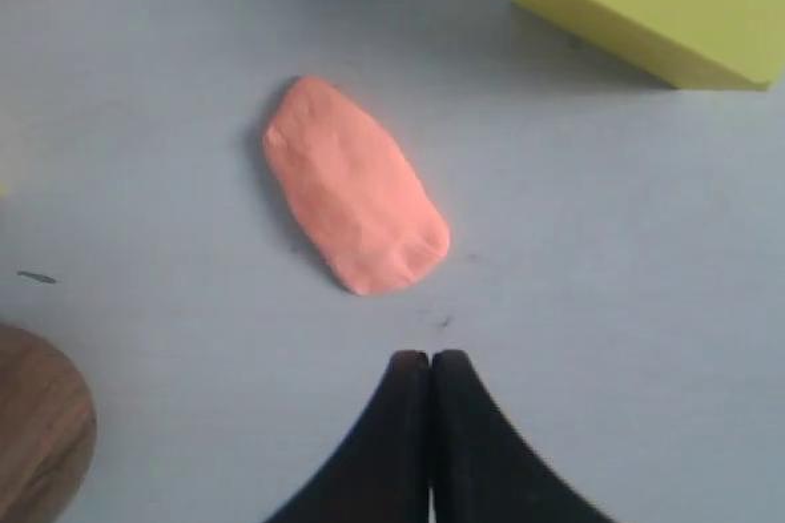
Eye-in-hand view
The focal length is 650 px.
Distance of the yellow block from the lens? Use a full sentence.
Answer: Looking through the camera, the yellow block is about 5.9 inches away.
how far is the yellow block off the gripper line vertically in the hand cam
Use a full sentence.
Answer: To bring the jaws onto the yellow block vertically in the wrist view, the gripper should travel 2.6 inches up.
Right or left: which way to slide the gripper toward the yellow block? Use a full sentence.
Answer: To line up with the yellow block, the gripper must shift right.
